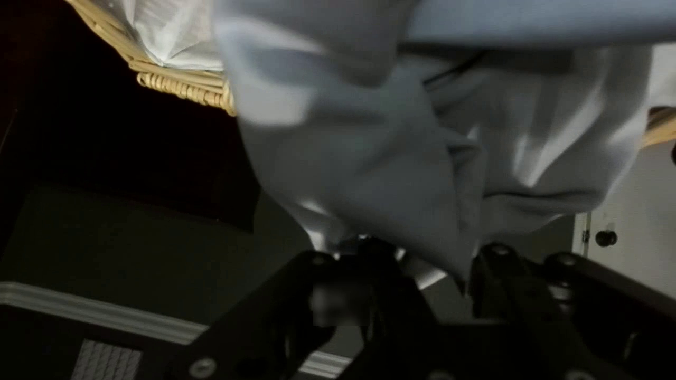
The spot at column 397, row 173 and the grey case seen at column 359, row 159 are 1.4 cm apart.
The grey case seen at column 359, row 159 has a depth from the camera of 12.8 cm.
The depth of the spot at column 439, row 177 is 13.3 cm.
Along the camera's viewing axis, the spot at column 61, row 271 is 141.3 cm out.
The distance separating the spot at column 61, row 271 and the spot at column 505, row 102 is roughly 169.2 cm.
From the lens, the spot at column 161, row 43 is about 31.5 cm away.
Seen from the camera, the spot at column 72, row 284 lies further off than the spot at column 397, row 173 by about 127.7 cm.
The range from the camera to the spot at column 505, row 102 is 15.5 cm.
